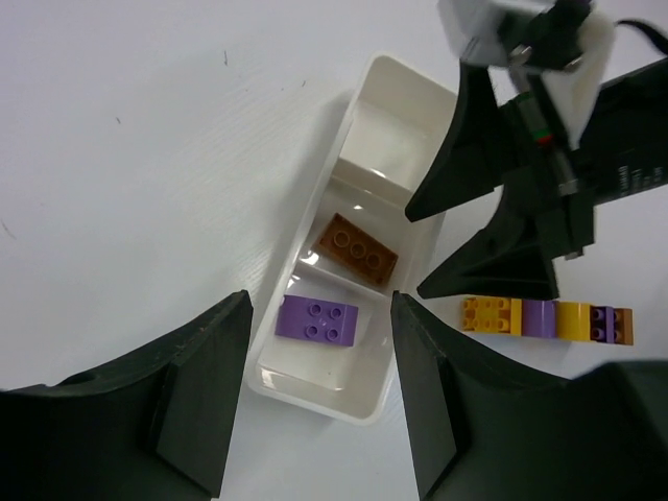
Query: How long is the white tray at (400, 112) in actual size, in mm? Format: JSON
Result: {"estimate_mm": 272}
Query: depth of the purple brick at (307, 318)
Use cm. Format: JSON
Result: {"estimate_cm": 31}
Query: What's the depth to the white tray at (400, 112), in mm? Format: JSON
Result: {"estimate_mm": 376}
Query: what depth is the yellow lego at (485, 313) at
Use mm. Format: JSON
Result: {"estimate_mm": 340}
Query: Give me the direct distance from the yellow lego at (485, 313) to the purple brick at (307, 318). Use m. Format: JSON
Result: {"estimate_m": 0.15}
